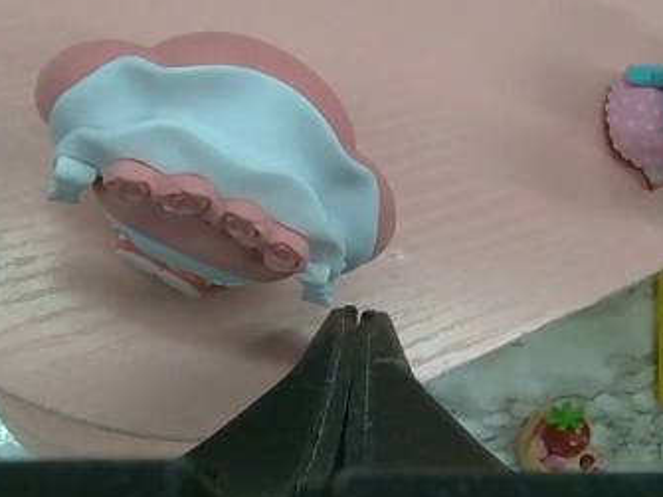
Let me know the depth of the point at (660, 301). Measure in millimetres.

615 millimetres or so.

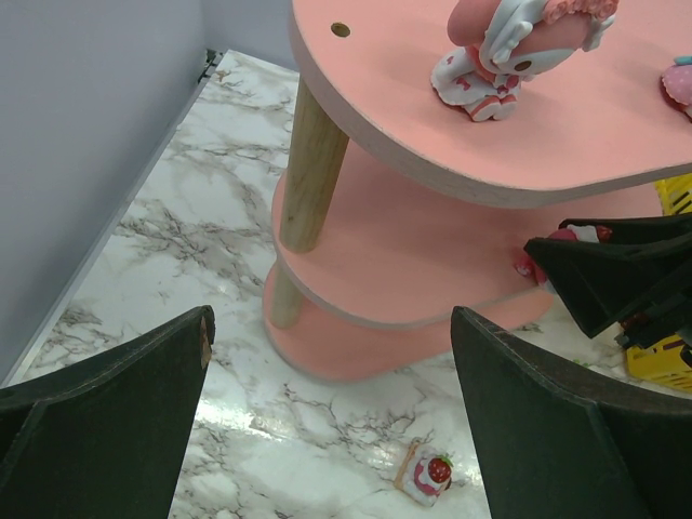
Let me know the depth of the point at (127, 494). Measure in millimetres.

93 millimetres or so.

